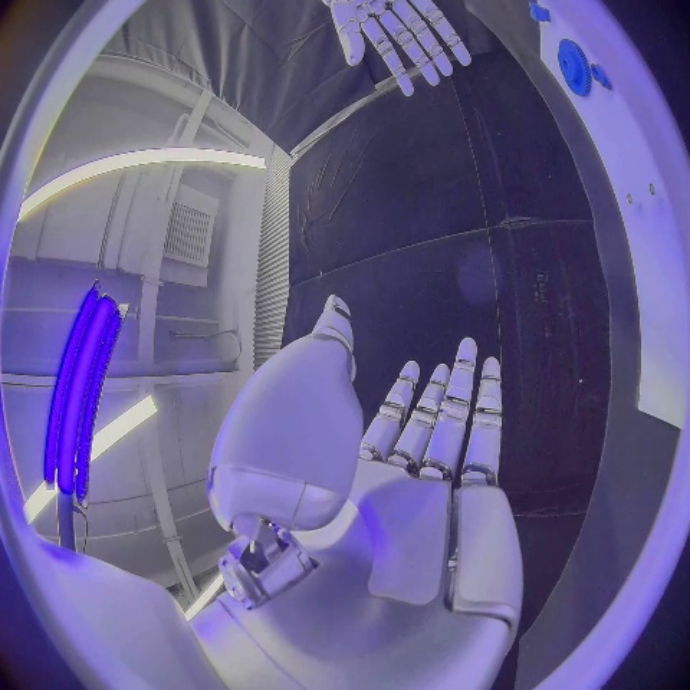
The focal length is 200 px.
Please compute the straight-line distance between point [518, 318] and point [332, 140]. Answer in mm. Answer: It's about 1185mm.
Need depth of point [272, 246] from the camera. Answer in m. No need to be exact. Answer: Around 1.31m.
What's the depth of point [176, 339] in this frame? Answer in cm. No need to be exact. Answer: Close to 124cm.
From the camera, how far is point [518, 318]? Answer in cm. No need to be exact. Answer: Looks like 43cm.
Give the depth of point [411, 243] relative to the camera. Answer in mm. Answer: Its depth is about 657mm.
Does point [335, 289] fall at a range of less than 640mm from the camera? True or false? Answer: False
